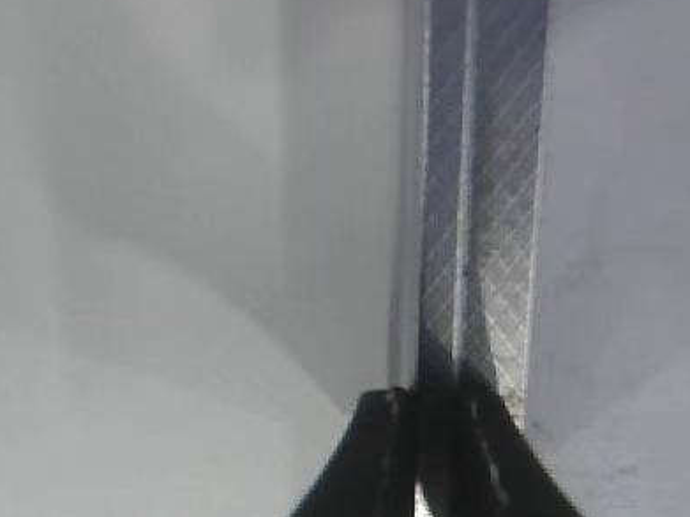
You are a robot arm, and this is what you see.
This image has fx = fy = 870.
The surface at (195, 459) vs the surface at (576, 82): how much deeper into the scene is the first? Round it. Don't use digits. two centimetres
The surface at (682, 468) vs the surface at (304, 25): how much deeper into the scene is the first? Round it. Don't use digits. two centimetres
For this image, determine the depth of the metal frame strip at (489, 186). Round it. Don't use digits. eleven centimetres
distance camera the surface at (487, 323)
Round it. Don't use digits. eleven centimetres
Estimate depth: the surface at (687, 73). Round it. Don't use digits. ten centimetres
